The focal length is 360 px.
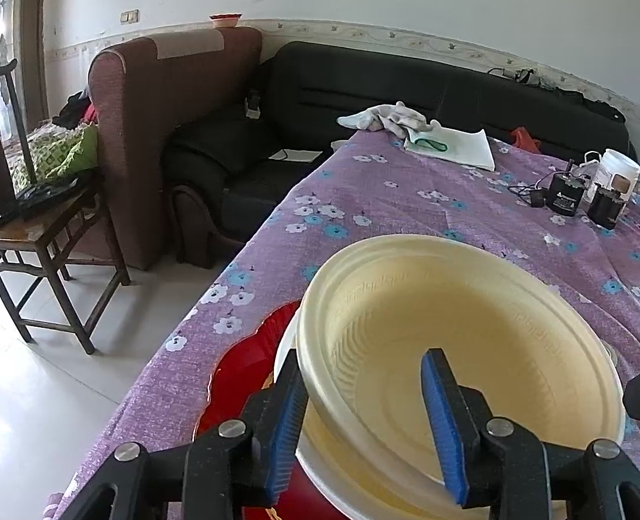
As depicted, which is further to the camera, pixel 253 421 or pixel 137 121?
pixel 137 121

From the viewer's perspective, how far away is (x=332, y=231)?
14.61 inches

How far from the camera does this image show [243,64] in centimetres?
155.4

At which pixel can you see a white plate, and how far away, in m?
[414,519], 0.085 m

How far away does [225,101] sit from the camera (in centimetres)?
153.7

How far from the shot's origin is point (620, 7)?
99.4 centimetres

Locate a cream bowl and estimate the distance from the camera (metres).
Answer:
[461,338], 0.167 metres

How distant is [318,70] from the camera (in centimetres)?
152.3

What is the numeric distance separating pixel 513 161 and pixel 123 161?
1201mm

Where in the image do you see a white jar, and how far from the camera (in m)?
(620, 167), 0.470 m

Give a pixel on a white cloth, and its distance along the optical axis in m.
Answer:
(391,117), 0.660 m

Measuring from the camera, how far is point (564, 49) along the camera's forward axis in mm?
1265

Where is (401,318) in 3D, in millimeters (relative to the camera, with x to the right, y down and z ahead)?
(38, 28, 166)

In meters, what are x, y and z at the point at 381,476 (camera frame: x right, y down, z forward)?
(0.016, 0.063, 0.091)

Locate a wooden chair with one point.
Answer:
(27,226)

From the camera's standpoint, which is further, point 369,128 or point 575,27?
point 575,27

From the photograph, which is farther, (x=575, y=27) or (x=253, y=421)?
(x=575, y=27)

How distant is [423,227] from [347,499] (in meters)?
0.336

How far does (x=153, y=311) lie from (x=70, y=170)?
642mm

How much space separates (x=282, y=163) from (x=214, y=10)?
1176 mm

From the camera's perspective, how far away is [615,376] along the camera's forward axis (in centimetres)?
11.6

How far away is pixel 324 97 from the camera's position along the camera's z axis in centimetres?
153.5
